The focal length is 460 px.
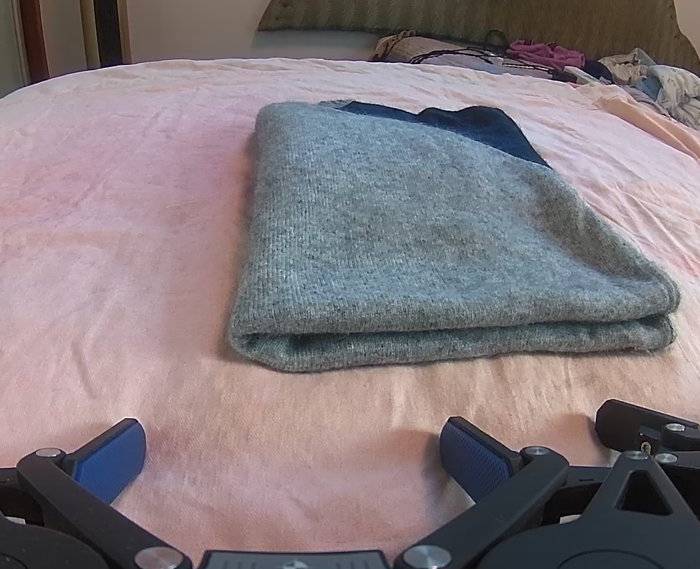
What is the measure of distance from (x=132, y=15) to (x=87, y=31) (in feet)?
0.754

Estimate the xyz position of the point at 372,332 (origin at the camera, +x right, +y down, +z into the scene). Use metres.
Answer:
(0.008, 0.017, 0.167)

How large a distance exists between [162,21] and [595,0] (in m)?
1.581

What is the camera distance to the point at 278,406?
148 millimetres

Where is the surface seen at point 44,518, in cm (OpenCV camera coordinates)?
(-5.7, 4.4, 6.4)

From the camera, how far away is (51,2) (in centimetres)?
102.7

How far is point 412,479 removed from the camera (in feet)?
0.433

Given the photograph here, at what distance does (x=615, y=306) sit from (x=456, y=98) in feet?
1.398

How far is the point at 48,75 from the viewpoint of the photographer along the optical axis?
1.164 meters

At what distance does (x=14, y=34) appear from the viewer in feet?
3.234

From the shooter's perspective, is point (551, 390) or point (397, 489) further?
point (551, 390)

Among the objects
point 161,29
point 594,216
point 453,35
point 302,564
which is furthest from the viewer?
point 453,35

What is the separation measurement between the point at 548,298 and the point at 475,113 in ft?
0.720

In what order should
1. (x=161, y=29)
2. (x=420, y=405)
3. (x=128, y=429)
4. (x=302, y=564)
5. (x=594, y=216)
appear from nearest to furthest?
1. (x=302, y=564)
2. (x=128, y=429)
3. (x=420, y=405)
4. (x=594, y=216)
5. (x=161, y=29)

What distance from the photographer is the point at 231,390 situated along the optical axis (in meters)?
0.151

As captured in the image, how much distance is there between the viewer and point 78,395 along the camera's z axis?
0.451ft

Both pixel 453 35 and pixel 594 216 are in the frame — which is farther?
pixel 453 35

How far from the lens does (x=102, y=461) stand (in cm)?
9.5

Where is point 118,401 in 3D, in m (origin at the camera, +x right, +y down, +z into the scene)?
(-0.079, 0.040, 0.139)

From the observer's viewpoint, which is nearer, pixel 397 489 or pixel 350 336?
pixel 397 489

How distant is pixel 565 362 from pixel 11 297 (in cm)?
25.3

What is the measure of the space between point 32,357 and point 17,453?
4.7 centimetres

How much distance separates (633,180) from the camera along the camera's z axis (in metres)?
0.366
